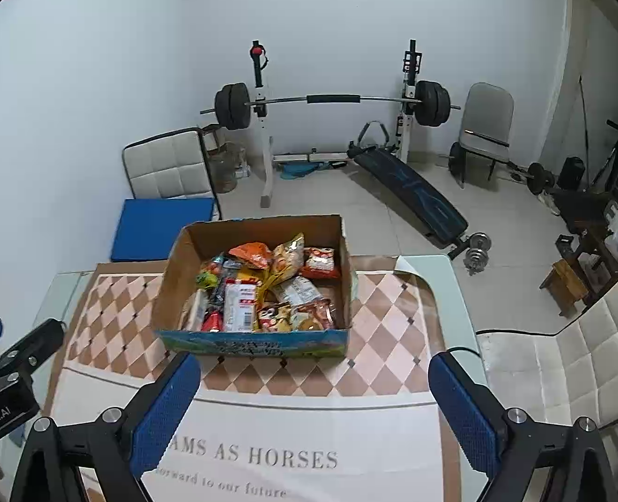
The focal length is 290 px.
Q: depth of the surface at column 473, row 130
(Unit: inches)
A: ~79.6 inches
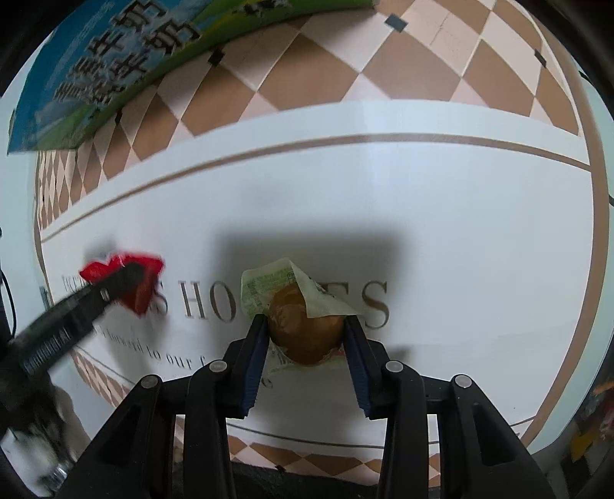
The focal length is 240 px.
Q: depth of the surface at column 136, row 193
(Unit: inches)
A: ~6.3 inches
